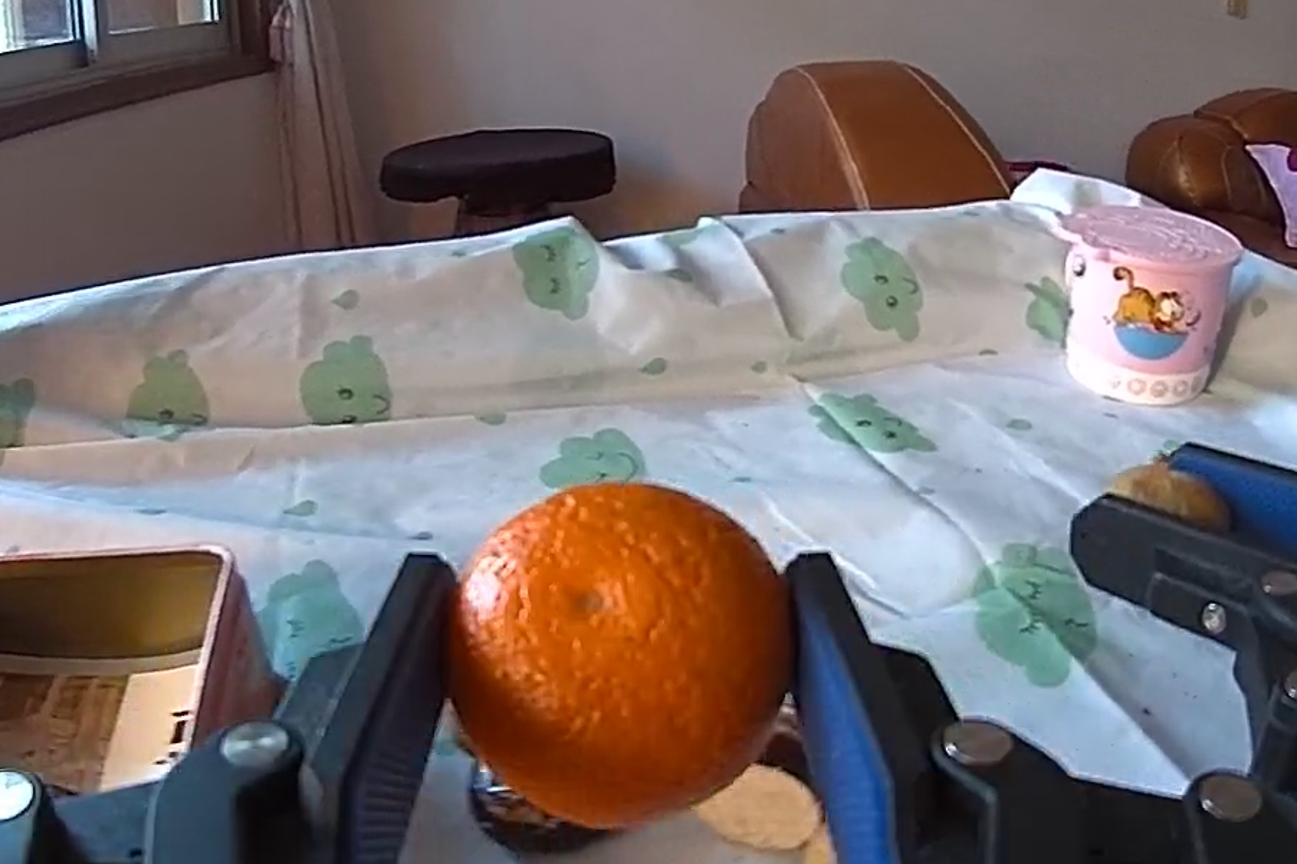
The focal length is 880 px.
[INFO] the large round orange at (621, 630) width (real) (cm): 4.2
